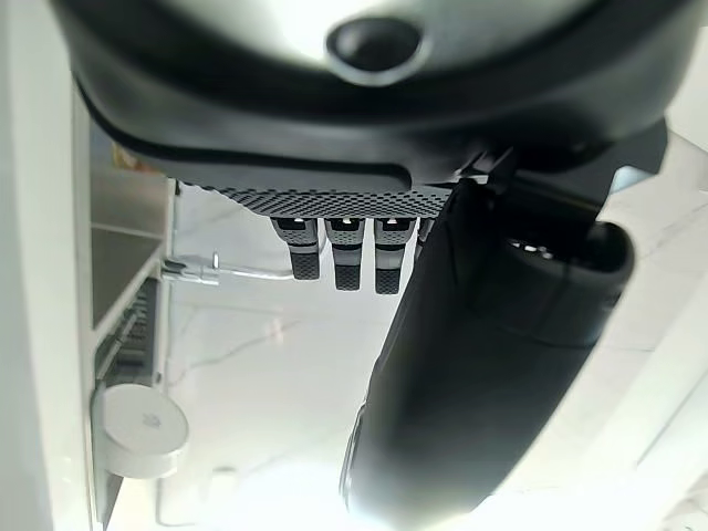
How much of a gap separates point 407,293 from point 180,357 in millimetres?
884

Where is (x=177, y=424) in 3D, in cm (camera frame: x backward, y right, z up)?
(-55.4, -31.9, -24.1)

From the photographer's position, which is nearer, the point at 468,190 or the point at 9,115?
the point at 468,190

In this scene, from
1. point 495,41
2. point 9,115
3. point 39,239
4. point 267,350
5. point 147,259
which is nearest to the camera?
point 495,41

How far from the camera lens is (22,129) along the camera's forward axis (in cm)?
17.3

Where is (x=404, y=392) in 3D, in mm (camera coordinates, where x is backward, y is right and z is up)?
(-64, 6, -22)

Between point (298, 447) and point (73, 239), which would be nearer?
point (73, 239)

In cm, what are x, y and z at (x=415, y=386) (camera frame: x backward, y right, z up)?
(-6.2, 0.8, -2.0)

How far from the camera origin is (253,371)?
2.917 ft

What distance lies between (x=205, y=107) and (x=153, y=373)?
74.1 centimetres

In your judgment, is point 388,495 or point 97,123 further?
point 388,495

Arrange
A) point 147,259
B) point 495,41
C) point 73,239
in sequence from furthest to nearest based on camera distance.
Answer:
point 147,259
point 73,239
point 495,41

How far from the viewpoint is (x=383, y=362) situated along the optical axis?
73 millimetres

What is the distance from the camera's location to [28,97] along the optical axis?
171 millimetres

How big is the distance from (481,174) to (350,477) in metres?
0.082

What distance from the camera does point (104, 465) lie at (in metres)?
0.424

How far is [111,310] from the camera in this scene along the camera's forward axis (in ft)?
1.222

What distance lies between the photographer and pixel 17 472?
245mm

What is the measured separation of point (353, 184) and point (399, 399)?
43 mm

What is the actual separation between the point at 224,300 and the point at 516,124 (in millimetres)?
820

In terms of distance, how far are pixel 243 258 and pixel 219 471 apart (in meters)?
0.679

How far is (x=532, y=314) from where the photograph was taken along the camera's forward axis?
2.03 inches

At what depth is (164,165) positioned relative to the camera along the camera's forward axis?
60 mm
